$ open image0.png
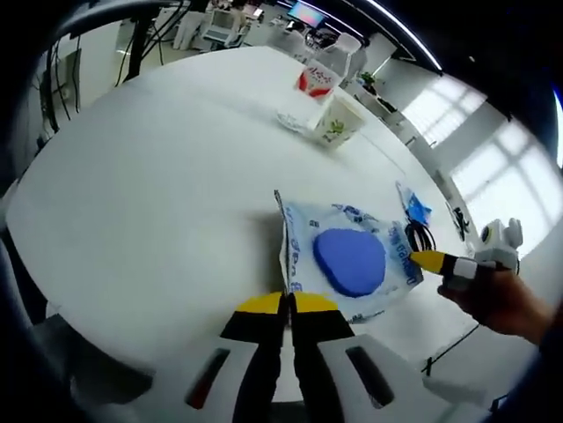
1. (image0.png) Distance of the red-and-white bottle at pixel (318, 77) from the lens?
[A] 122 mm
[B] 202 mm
B
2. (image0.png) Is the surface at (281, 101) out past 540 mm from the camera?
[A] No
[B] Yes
A
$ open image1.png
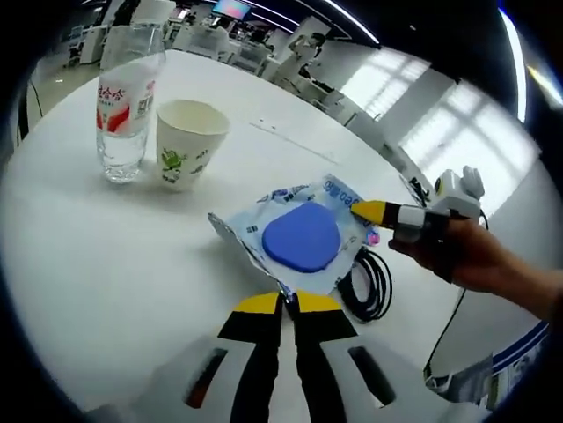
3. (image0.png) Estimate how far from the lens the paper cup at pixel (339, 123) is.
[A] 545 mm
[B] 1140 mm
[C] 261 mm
C
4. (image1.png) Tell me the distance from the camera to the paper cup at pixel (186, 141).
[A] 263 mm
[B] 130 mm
B
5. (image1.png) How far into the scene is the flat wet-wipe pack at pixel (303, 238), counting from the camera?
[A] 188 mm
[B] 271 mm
A
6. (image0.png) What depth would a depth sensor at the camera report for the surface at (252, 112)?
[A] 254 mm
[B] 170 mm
A
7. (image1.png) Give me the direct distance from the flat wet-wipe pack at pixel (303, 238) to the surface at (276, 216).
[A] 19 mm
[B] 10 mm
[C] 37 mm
C
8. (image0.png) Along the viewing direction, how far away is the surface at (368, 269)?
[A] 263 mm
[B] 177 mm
B
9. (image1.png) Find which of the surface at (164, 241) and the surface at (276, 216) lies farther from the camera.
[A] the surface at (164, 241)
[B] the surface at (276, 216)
B
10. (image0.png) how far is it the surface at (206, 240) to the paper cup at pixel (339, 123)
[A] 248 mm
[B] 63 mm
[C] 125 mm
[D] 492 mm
A
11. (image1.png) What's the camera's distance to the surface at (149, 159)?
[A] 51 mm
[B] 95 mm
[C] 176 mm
C
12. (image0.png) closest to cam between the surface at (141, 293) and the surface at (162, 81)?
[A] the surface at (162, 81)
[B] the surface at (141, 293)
B
